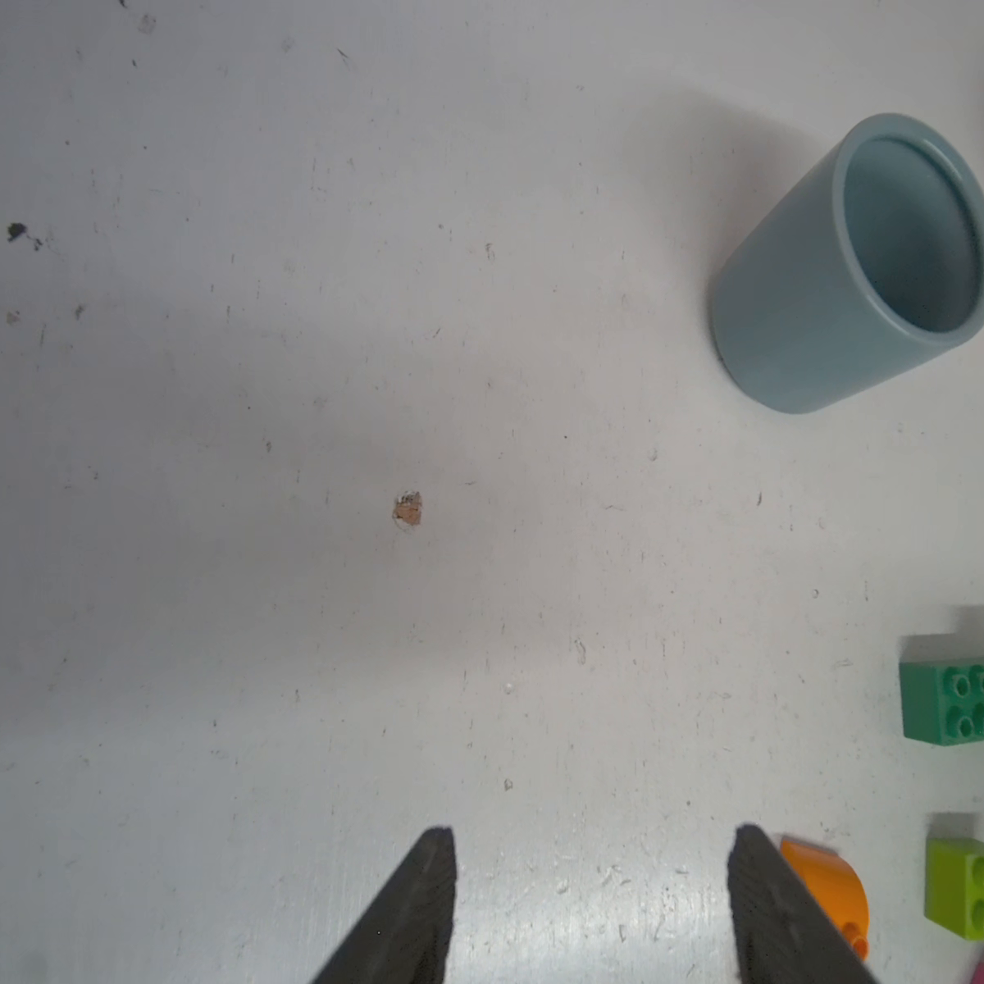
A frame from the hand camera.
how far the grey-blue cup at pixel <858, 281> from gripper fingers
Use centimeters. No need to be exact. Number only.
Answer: 17
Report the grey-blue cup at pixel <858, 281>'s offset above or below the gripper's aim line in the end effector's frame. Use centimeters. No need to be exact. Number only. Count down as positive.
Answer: -8
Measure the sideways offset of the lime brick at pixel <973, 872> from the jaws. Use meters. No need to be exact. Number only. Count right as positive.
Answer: 0.17
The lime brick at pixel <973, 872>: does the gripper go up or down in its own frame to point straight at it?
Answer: down
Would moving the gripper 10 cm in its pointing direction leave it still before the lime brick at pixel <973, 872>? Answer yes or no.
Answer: No.
